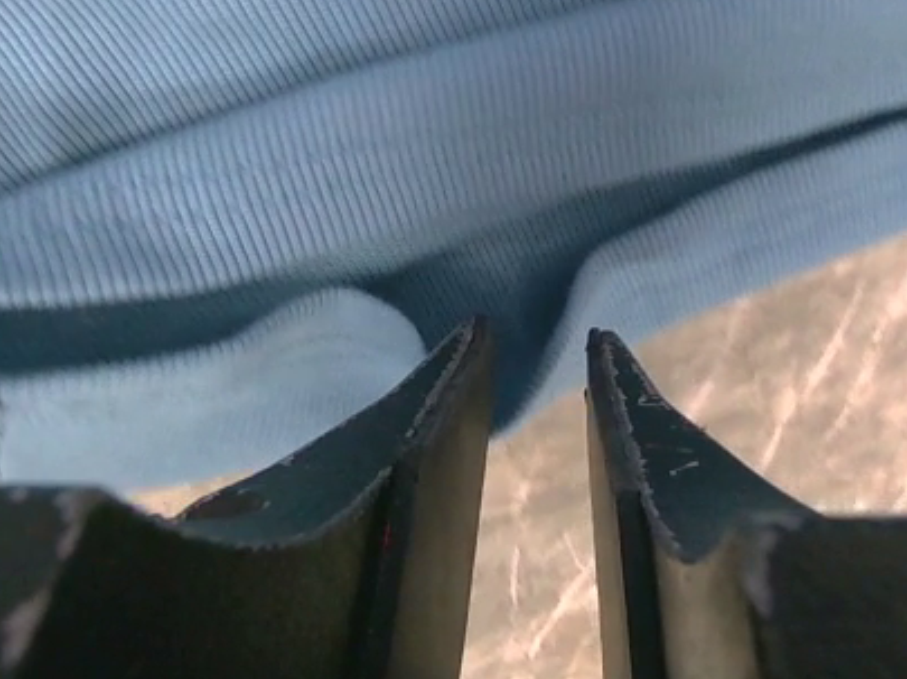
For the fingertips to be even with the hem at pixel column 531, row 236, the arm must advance 26 mm.
